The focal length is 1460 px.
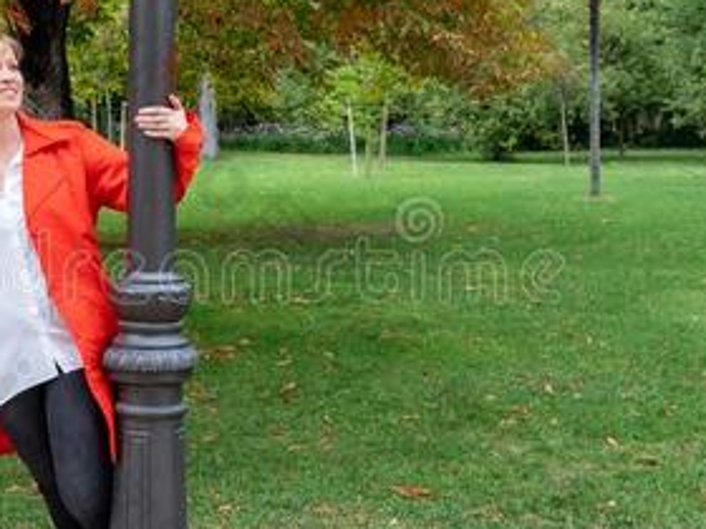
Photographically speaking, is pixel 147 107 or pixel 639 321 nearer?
pixel 147 107

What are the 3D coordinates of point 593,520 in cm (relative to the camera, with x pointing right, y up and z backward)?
(100, -107, -615)

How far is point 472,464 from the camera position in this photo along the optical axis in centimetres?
711

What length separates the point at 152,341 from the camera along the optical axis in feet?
13.4

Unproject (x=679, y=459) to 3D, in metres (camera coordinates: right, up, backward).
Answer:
(1.59, -0.95, -7.20)

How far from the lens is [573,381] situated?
904cm

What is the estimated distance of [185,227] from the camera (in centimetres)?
1994

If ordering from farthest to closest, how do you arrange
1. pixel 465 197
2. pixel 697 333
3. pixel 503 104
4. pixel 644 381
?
1. pixel 503 104
2. pixel 465 197
3. pixel 697 333
4. pixel 644 381

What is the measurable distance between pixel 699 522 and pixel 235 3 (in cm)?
1064

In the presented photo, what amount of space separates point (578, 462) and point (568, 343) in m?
3.17

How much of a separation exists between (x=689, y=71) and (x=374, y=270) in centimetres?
3208

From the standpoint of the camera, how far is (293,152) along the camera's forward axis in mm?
57102

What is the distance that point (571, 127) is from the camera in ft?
174

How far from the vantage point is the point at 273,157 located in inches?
2032

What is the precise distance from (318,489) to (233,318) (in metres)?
5.04

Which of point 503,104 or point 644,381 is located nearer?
point 644,381

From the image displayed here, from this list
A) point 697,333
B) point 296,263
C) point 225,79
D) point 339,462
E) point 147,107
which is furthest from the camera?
point 225,79

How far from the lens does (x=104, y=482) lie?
13.8 ft

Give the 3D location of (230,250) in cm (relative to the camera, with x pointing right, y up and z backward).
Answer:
(-143, 16, -1704)

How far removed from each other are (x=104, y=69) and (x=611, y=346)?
11.8m

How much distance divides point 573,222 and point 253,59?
17.1 ft

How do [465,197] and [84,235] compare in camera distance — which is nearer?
[84,235]

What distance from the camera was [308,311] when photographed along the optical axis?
1189 cm
